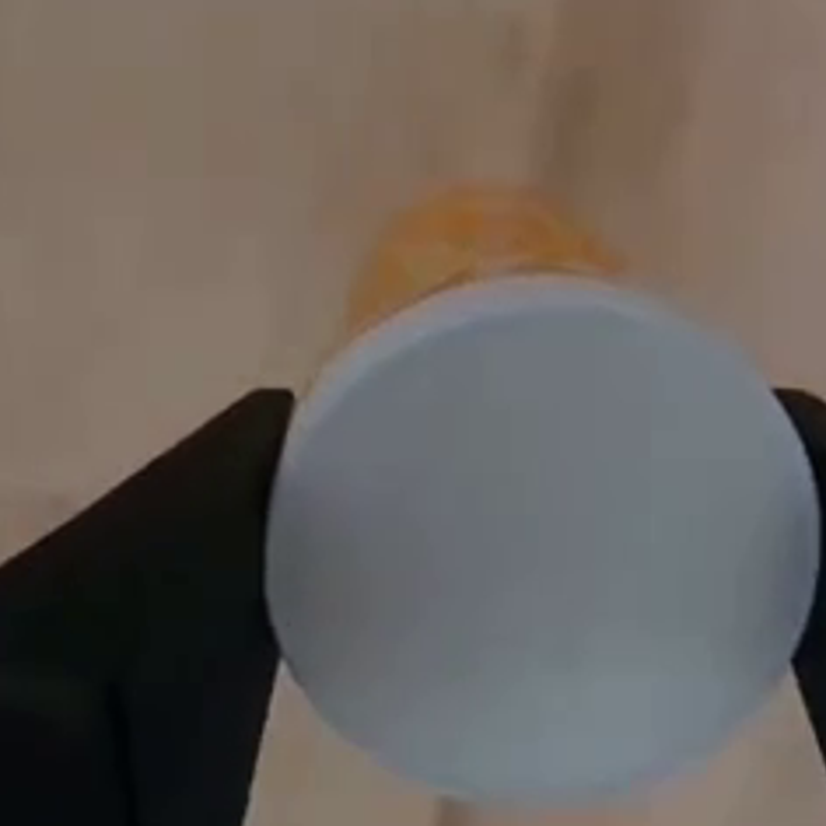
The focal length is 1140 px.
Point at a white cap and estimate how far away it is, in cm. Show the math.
Pixel: (540, 551)
Endpoints: (271, 539), (817, 539)
Size in the image = 817 - 271 = 546 px
Real size: about 4.3 cm
Distance = focal length * real size / size in the image = 1140 * 4.3 / 546 = 9.0 cm
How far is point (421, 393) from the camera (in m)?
0.085
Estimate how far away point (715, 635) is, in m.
0.090
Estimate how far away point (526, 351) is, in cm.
8.5
